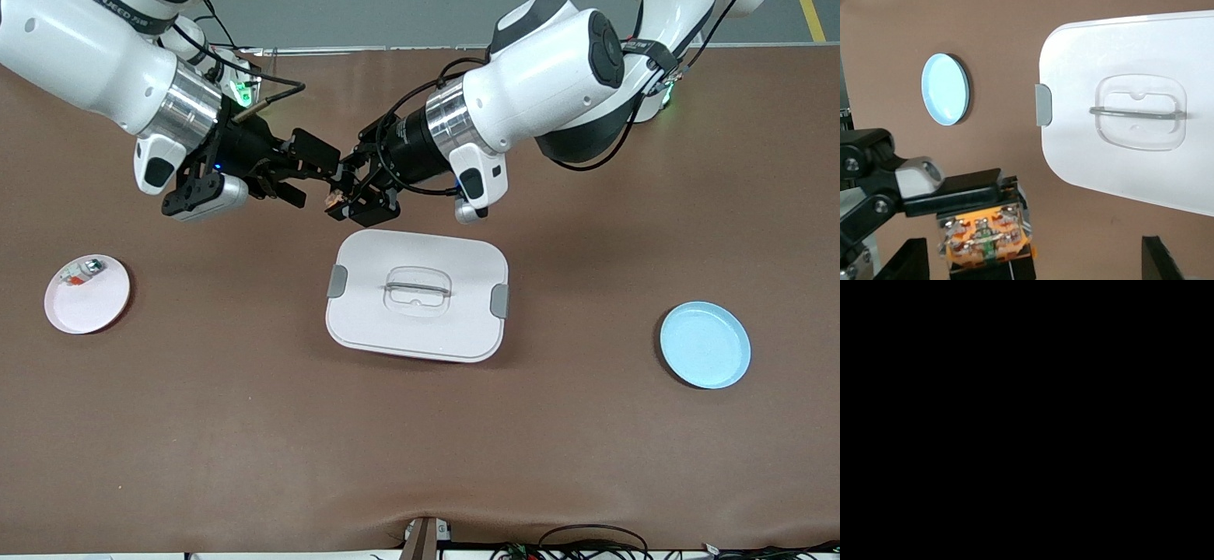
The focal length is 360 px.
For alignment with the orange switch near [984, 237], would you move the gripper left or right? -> left
